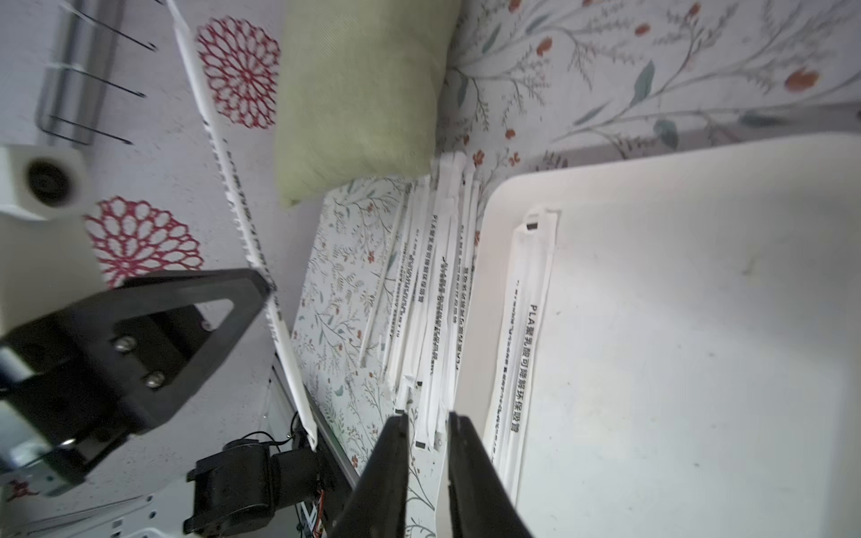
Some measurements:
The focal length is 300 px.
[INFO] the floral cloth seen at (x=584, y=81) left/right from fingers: Right 124 millimeters.
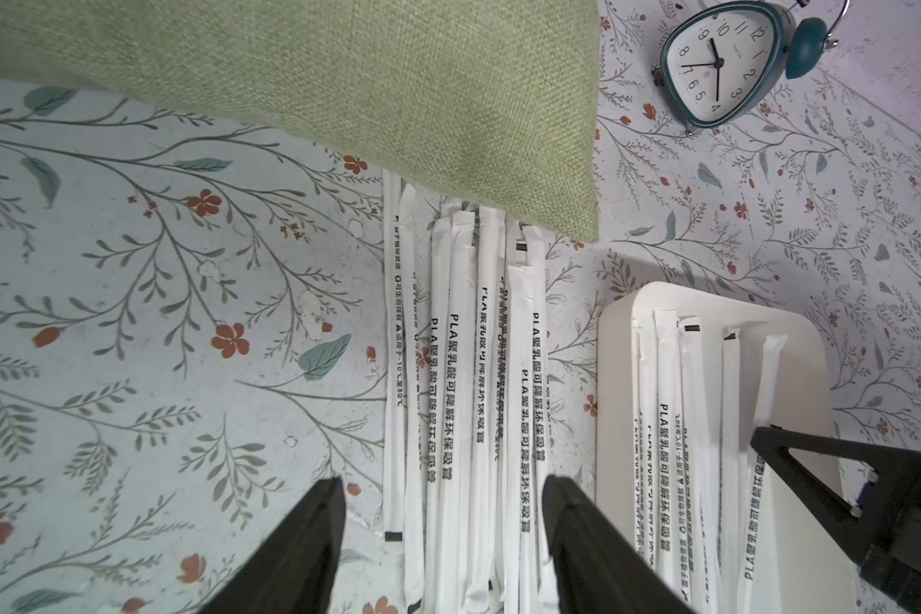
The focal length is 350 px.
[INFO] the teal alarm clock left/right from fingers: Right 223 millimeters.
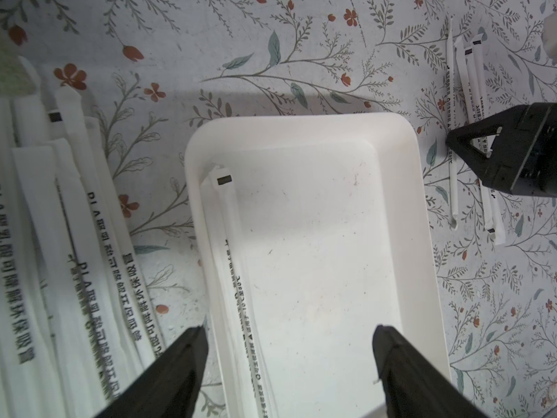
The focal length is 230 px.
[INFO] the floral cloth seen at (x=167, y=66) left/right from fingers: Left 88 millimeters.
